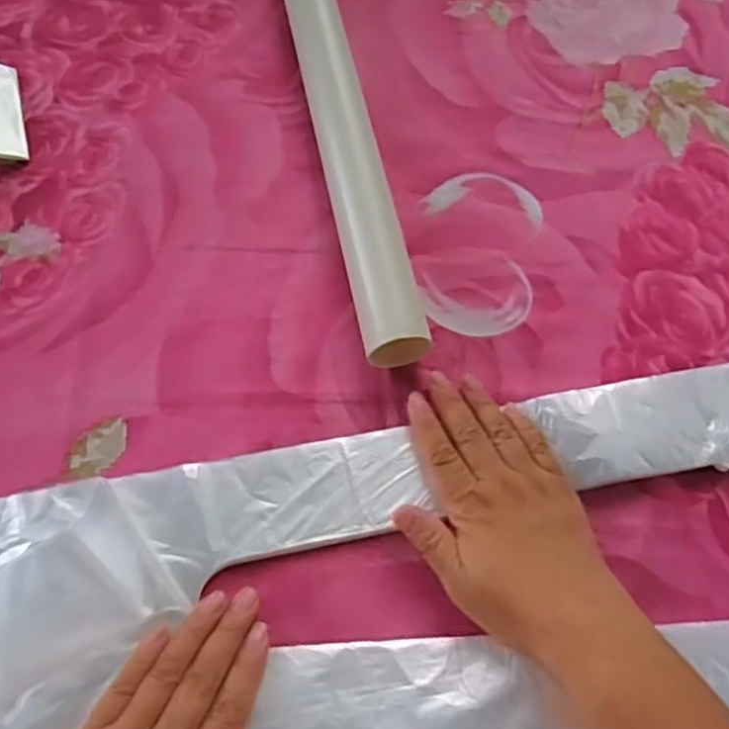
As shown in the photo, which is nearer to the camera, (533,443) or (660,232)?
(533,443)

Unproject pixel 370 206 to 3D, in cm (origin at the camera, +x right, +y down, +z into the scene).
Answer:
(0.4, -10.1, 42.8)

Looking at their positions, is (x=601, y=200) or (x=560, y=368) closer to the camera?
(x=560, y=368)

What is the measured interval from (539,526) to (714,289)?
0.730 ft

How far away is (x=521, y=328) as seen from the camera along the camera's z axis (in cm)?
43.2

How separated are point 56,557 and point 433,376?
8.64 inches

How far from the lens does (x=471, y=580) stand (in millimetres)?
341

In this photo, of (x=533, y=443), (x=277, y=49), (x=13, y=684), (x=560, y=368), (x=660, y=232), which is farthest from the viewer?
(x=277, y=49)

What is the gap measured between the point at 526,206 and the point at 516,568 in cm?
25.2

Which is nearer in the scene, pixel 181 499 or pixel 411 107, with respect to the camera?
pixel 181 499

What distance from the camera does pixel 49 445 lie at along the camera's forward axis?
38.0 cm

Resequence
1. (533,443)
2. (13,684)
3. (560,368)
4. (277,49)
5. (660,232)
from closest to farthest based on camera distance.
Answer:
(13,684), (533,443), (560,368), (660,232), (277,49)

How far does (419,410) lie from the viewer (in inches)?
15.46

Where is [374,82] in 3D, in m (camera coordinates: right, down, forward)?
(0.008, -0.213, 0.500)

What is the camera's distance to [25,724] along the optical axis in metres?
0.315

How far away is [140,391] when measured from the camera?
400mm

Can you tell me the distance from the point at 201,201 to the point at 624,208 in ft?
0.969

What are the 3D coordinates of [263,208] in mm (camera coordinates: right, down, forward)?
(-68, -107, 458)

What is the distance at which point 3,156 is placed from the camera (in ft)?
1.473

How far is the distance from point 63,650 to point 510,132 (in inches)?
16.93

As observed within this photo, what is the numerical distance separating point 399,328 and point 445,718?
201 mm

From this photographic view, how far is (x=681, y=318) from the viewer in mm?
438

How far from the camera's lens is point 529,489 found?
1.185 feet
